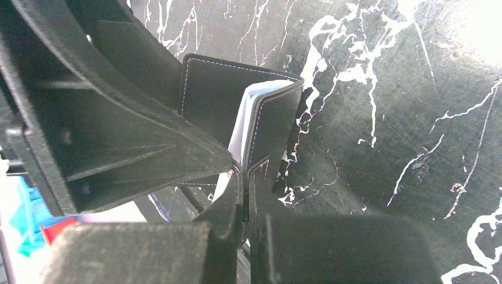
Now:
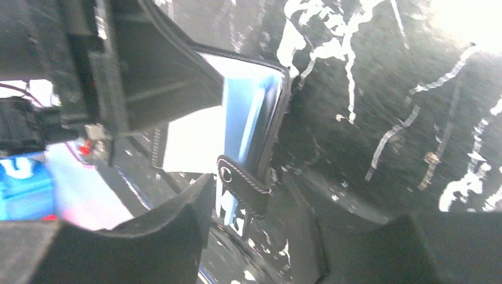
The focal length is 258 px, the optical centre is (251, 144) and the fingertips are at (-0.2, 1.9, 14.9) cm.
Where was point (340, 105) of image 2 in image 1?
[361, 128]
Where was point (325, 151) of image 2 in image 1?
[344, 174]
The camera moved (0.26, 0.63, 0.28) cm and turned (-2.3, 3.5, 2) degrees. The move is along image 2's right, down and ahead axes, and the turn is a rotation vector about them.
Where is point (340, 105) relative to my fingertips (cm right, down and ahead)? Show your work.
Match in image 1: (361, 128)
Lens distortion: small
Corrected for the turn = (361, 128) rotated by (2.3, -3.5, -2) degrees = (342, 115)
Shift in y = 115 - 105 = 10 px
Pixels from centre = 115 - 144 = -29 px
Depth = (focal length × move down - pixels from centre × move ahead) / shift = (258 × 0.63 - (-29) × 0.28) / 10 = (162.54 - (-8.12)) / 10 = 170.66 / 10 = 17.1 cm
Right of the camera = (x - centre x) × depth / focal length = (340 - 251) × 17.1 / 258 = 5.9 cm
Down from the camera = (y - centre y) × depth / focal length = (105 - 144) × 17.1 / 258 = -2.6 cm
From the fingertips = (right, down, depth) - fingertips = (5.9, -2.6, 17.1) - (-0.2, 1.9, 14.9) = (6.1, -4.5, 2.2) cm
Between the fingers? no
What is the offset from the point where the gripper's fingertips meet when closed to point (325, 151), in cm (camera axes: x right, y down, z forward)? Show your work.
Match in image 1: (344, 174)
Lens distortion: small
Corrected for the turn = (344, 174) rotated by (2.3, -3.5, -2) degrees = (327, 160)
Shift in y = 160 - 151 = 9 px, too small to triangulate
Depth by eye ≈ 17.9 cm
Right of the camera = (x - centre x) × depth / focal length = (325 - 251) × 17.9 / 258 = 5.1 cm
Down from the camera = (y - centre y) × depth / focal length = (151 - 144) × 17.9 / 258 = 0.5 cm
From the fingertips = (right, down, depth) - fingertips = (5.1, 0.5, 17.9) - (-0.2, 1.9, 14.9) = (5.3, -1.4, 3.0) cm
Between the fingers? no
